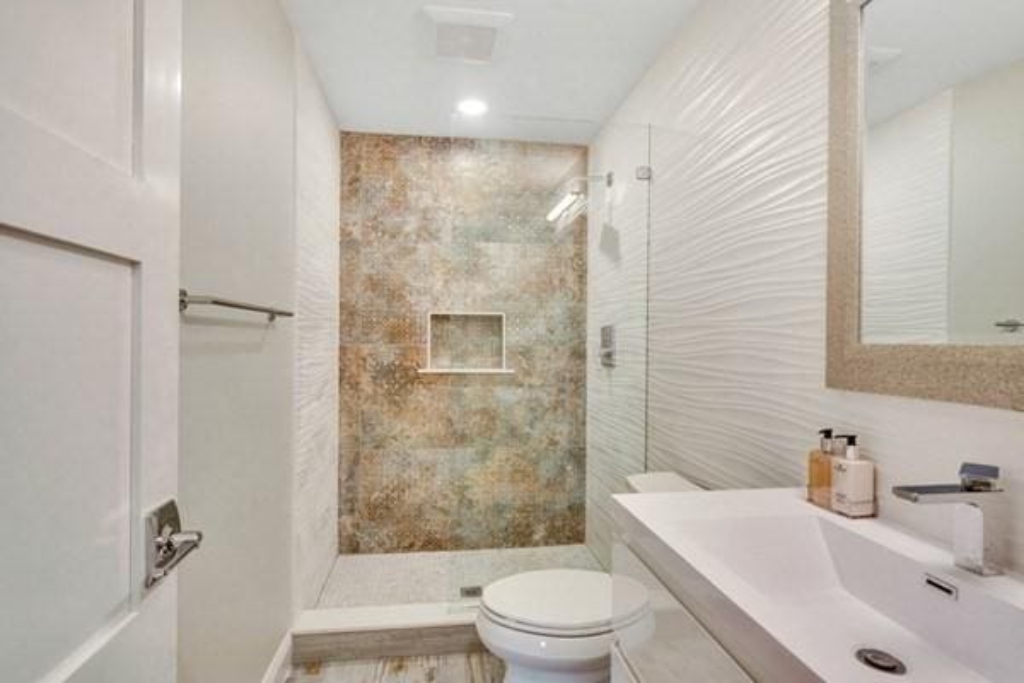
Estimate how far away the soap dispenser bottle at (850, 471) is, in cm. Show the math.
Opposite edges: (853, 434), (853, 518)
True size ≈ 16.1 cm
Size in the image = 518 - 434 = 84 px
Focal length ≈ 520 px
Depth = focal length * true size / size in the image = 520 * 16.1 / 84 = 99.7 cm
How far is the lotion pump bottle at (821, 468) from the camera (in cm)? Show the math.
Opposite edges: (822, 428), (818, 506)
True size ≈ 16.1 cm
Size in the image = sqrt((822 - 818)^2 + (506 - 428)^2) = 78 px
Depth = focal length * true size / size in the image = 520 * 16.1 / 78 = 107.3 cm
